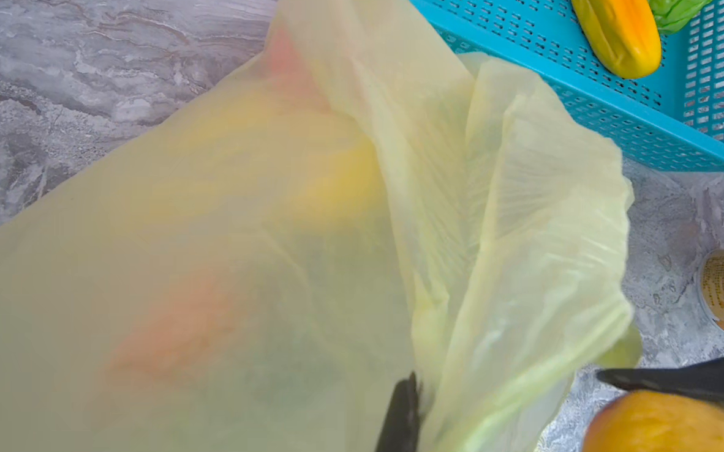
Given the point at (645, 100) and the point at (42, 118), return the one farther from the camera.
[A] the point at (645, 100) [B] the point at (42, 118)
[A] the point at (645, 100)

Given the point at (625, 76) and the point at (449, 31), return the one farther from the camera.
[A] the point at (625, 76) [B] the point at (449, 31)
[A] the point at (625, 76)

Given the point at (393, 406) and the point at (603, 68), return the one farther from the camera.
[A] the point at (603, 68) [B] the point at (393, 406)
[A] the point at (603, 68)

What is the depth value of the point at (151, 24)?
[A] 10 cm [B] 14 cm [C] 21 cm [D] 32 cm
[D] 32 cm

Roughly how far is the point at (645, 100) from the point at (603, 68) in the actual scene?
[A] 9 cm [B] 2 cm [C] 6 cm [D] 4 cm
[C] 6 cm

